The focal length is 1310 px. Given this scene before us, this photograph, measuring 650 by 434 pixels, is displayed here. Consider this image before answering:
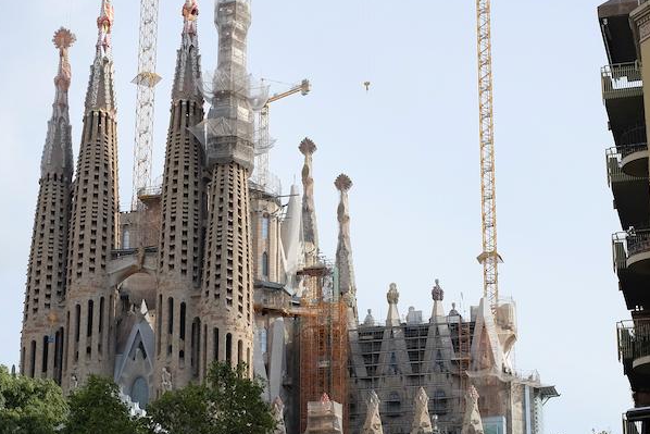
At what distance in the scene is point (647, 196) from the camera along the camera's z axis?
41193mm

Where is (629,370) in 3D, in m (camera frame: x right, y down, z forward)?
(9.25, 4.68, 40.24)

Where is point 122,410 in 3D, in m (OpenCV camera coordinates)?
(-8.04, 7.67, 51.08)

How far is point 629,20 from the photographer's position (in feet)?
122

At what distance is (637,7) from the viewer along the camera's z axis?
122 ft

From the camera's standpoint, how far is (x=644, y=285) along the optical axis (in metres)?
40.8

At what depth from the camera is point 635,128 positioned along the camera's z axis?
131 ft

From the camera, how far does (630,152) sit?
3724 centimetres

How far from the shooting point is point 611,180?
40.8m

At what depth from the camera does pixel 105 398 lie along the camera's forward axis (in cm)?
5427

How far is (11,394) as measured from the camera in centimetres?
6417
